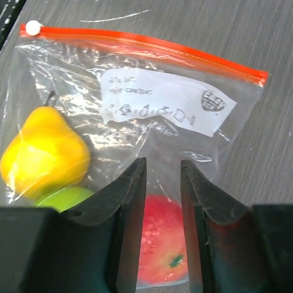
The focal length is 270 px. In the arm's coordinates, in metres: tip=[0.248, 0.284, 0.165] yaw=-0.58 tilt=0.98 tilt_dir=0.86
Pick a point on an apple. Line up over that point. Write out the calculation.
Apple: at (160, 245)
Going straight down, the gripper lands at: (139, 161)
Error right in the picture ≈ 0.012 m
Error up in the picture ≈ -0.070 m
Picture right, in the arm's axes = (cos(yaw), sin(yaw)) = (cos(-0.58), sin(-0.58)) = (0.836, -0.548)
Picture up, in the arm's axes = (-sin(yaw), cos(yaw)) = (0.548, 0.836)
Move = error right · picture right + error up · picture up = 0.012 · (0.836, -0.548) + (-0.070) · (0.548, 0.836) = (-0.028, -0.065) m
New position = tip + move = (0.248, 0.284) + (-0.028, -0.065) = (0.220, 0.219) m
Distance to move = √((-0.028)² + (-0.065)²) = 0.071 m
Lined up to begin with (within 0.02 m)? 0.071 ≥ 0.02, so no
